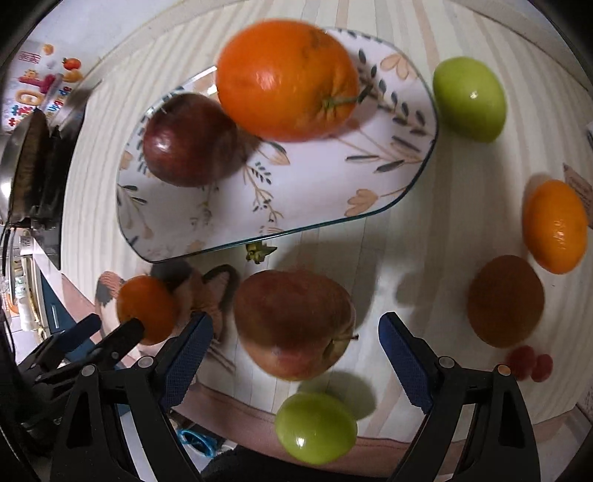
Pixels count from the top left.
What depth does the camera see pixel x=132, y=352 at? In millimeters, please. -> 223
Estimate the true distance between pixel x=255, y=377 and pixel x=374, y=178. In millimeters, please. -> 173
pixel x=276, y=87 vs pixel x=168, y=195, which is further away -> pixel x=168, y=195
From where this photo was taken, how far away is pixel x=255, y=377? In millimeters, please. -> 170
